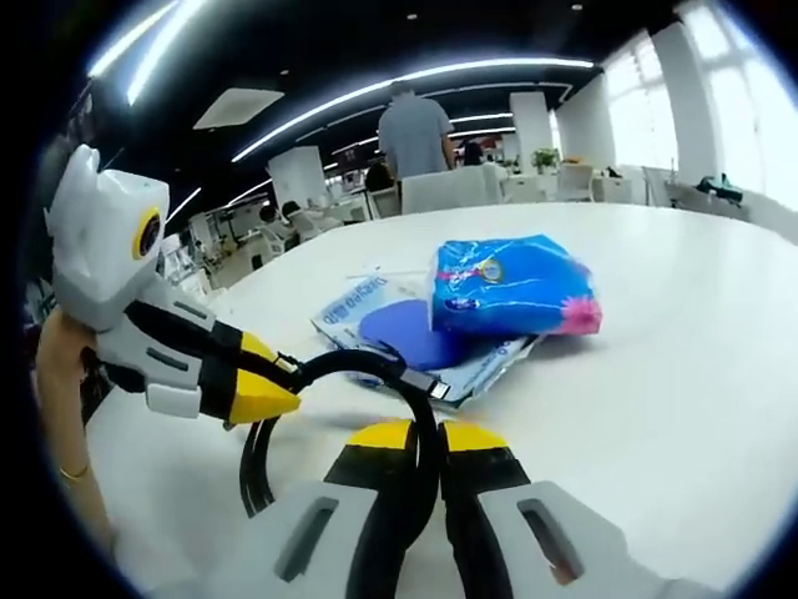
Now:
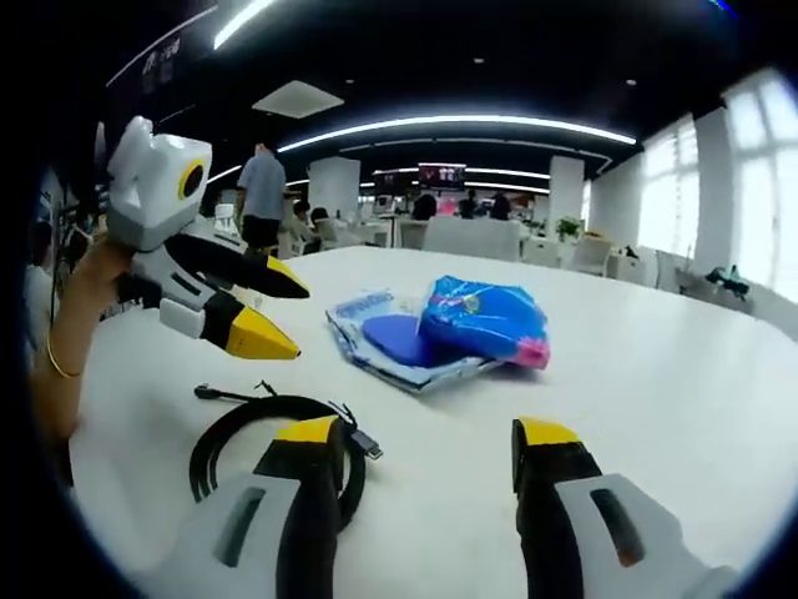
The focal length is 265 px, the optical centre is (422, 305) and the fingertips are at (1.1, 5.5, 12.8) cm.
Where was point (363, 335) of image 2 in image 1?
[363, 340]
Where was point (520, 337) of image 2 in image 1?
[563, 301]
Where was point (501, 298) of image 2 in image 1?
[526, 255]
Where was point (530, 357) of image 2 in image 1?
[582, 323]
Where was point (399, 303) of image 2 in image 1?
[396, 286]
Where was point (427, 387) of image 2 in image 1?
[466, 403]
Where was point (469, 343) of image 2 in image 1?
[503, 326]
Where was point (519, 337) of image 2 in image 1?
[561, 301]
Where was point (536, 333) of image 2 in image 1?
[581, 291]
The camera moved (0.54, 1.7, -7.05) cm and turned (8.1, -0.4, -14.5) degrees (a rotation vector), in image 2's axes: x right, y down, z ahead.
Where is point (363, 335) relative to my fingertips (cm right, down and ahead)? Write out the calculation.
Match in image 1: (363, 340)
Lens distortion: small
With the camera's turn undone = (363, 340) rotated by (-8.1, 0.4, 14.5) degrees = (352, 362)
Disparity in y = 362 − 335 = 27 px
Pixels from centre = 362 − 305 = 57 px
Depth = (focal length × move down − pixels from centre × move ahead) / disparity = (265 × 1.7 − 57 × (-7.05)) / 27 = (450.5 − (-401.85)) / 27 = 852.35 / 27 = 31.6 cm
Right of the camera ≈ -7.2 cm
Down from the camera ≈ 3.7 cm
From the fingertips = (right, down, depth) − fingertips = (-7.2, 3.7, 31.6) − (1.1, 5.5, 12.8) = (-8.3, -1.8, 18.8) cm
Would closing now pinch that exact spot? no
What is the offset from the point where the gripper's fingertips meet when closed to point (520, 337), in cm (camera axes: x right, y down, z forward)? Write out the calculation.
Match in image 1: (563, 301)
Lens distortion: too large to triangulate
Depth by eye ≈ 24.4 cm
Right of the camera ≈ 9.5 cm
Down from the camera ≈ 3.2 cm
From the fingertips = (right, down, depth) − fingertips = (9.5, 3.2, 24.4) − (1.1, 5.5, 12.8) = (8.4, -2.3, 11.6) cm
Would closing now pinch that exact spot? no
